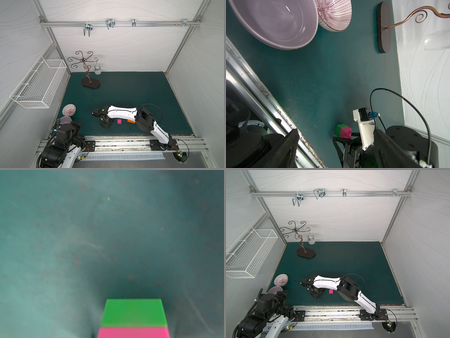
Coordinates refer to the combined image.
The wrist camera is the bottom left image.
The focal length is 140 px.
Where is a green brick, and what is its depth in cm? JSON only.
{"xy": [133, 313], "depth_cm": 7.3}
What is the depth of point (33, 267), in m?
0.076
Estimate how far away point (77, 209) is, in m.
0.063
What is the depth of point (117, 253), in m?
0.072
